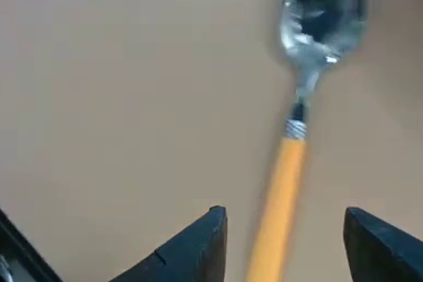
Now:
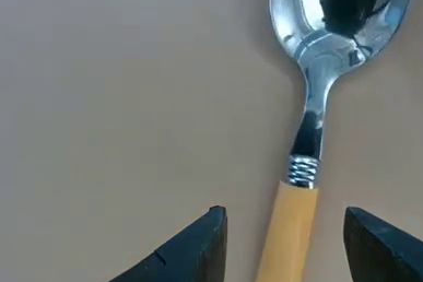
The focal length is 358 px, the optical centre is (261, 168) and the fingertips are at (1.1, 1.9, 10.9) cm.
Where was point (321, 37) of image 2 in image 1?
[308, 42]
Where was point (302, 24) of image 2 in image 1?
[295, 31]
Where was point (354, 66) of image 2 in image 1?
[329, 65]
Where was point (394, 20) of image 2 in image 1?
[356, 27]
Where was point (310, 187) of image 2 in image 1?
[301, 140]
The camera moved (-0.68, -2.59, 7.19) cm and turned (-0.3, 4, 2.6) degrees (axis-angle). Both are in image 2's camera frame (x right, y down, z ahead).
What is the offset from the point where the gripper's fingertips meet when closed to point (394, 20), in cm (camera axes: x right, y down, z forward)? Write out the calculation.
In image 1: (356, 27)
Lens distortion: small
Corrected for the turn = (356, 27) rotated by (0.3, -4, -2.6) degrees = (323, 23)
Parallax in x = 323 - 394 = -71 px
Pixels from centre = 323 - 261 = 62 px
Depth = (focal length * move right - pixels from centre * move ahead) / parallax = (358 * (-0.68) - 62 * 7.19) / (-71) = (-243.44 - 445.78) / (-71) = -689.22 / (-71) = 9.7 cm
Right of the camera = (x - centre x) * depth / focal length = (394 - 261) * 9.7 / 358 = 3.6 cm
Down from the camera = (y - centre y) * depth / focal length = (20 - 168) * 9.7 / 358 = -4.0 cm
Offset = (right, down, depth) - fingertips = (3.6, -4.0, 9.7) - (1.1, 1.9, 10.9) = (2.5, -5.9, -1.2) cm
Would the fingertips close on that exact spot? no
